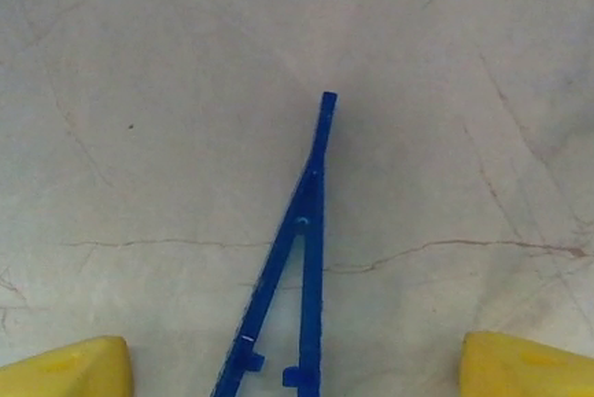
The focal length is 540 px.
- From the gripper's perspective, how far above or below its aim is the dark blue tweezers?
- up: 1.0 inches
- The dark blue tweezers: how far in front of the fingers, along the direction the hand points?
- approx. 0.4 inches
